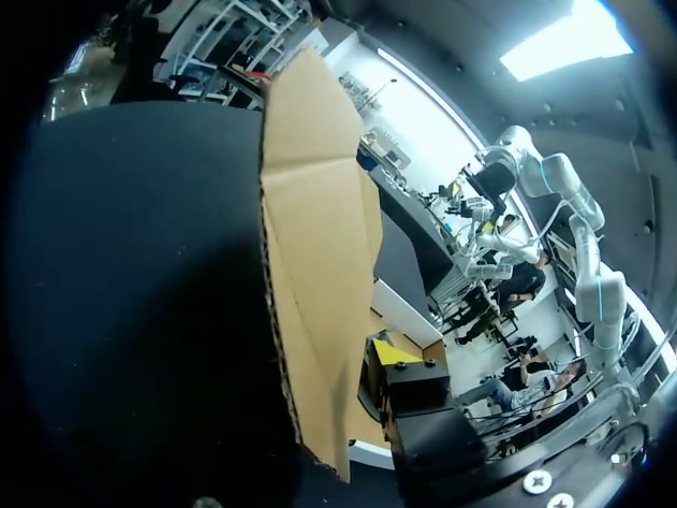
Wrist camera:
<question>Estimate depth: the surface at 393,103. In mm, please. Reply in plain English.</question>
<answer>The depth is 3616 mm.</answer>
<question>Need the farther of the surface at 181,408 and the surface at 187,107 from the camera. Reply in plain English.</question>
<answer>The surface at 187,107 is more distant.</answer>
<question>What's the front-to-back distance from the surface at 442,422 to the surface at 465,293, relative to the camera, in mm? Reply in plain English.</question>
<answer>Just about 1711 mm.</answer>
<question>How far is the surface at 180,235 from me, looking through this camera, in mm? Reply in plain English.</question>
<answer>The camera is 165 mm from the surface at 180,235.</answer>
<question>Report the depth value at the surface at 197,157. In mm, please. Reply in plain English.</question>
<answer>It's roughly 250 mm from the lens.</answer>
